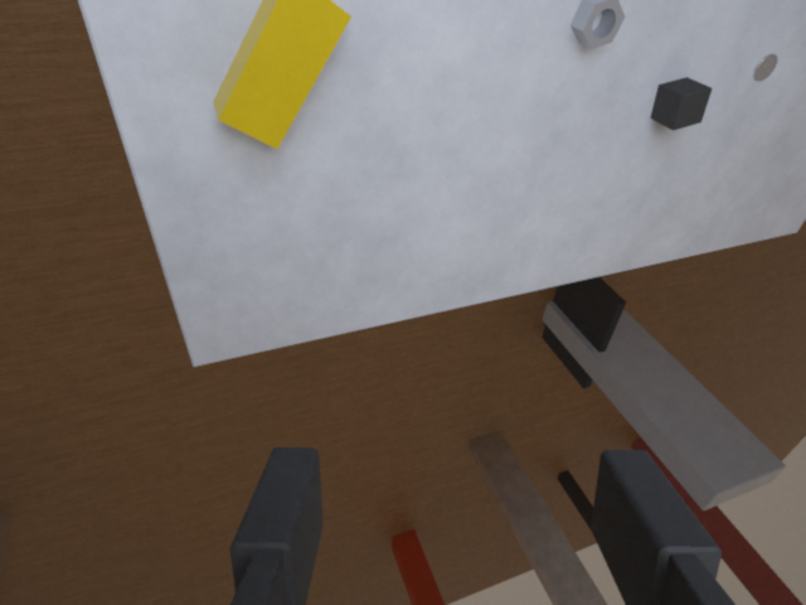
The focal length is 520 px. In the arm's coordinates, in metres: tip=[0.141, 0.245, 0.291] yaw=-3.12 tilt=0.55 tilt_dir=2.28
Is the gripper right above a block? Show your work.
Block: at (278, 66)
Going straight down, the gripper lands at: (238, 44)
Offset right in the picture ≈ 0.018 m
Offset up in the picture ≈ -0.005 m
Picture right, in the arm's axes = (cos(yaw), sin(yaw)) = (cos(-3.12), sin(-3.12)) = (-1.000, -0.022)
Picture up, in the arm's axes = (-sin(yaw), cos(yaw)) = (0.022, -1.000)
Move = offset right × picture right + offset up × picture up = 0.018 × (-1.000, -0.022) + (-0.005) × (0.022, -1.000) = (-0.018, 0.005) m
New position = tip + move = (0.141, 0.245) + (-0.018, 0.005) = (0.123, 0.250) m
Length of the move = √((-0.018)² + 0.005²) = 0.019 m
Lined up (within 0.02 m)? 0.019 < 0.02, so yes
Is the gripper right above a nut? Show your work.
Nut: at (602, 28)
Going straight down, the gripper lands at: (238, 44)
Offset right in the picture ≈ 0.275 m
Offset up in the picture ≈ -0.015 m, ignoring height (the point only appears above the landing spot because of the viewpoint)
Picture right, in the arm's axes = (cos(yaw), sin(yaw)) = (cos(-3.12), sin(-3.12)) = (-1.000, -0.022)
Picture up, in the arm's axes = (-sin(yaw), cos(yaw)) = (0.022, -1.000)
Move = offset right × picture right + offset up × picture up = 0.275 × (-1.000, -0.022) + (-0.015) × (0.022, -1.000) = (-0.275, 0.009) m
New position = tip + move = (0.141, 0.245) + (-0.275, 0.009) = (-0.134, 0.254) m
Length of the move = √((-0.275)² + 0.009²) = 0.275 m
Lined up (within 0.02 m)? 0.275 ≥ 0.02, so no
